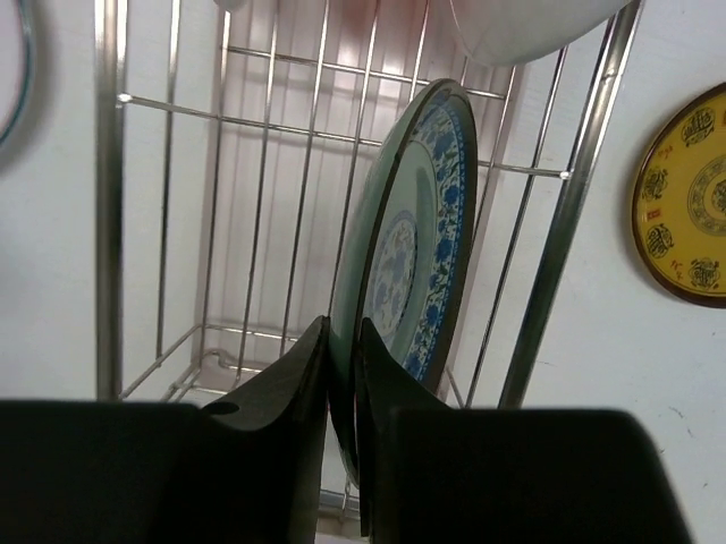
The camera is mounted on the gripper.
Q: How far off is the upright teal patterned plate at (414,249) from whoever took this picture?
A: In camera coordinates, the upright teal patterned plate at (414,249) has a depth of 0.208 m.
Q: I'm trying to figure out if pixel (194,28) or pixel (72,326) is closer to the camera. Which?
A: In this photo, of pixel (194,28) and pixel (72,326), the one closer to the camera is pixel (194,28).
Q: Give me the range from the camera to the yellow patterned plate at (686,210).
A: The yellow patterned plate at (686,210) sits 0.298 m from the camera.
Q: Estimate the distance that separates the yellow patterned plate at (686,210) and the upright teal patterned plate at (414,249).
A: The direct distance between the yellow patterned plate at (686,210) and the upright teal patterned plate at (414,249) works out to 0.218 m.
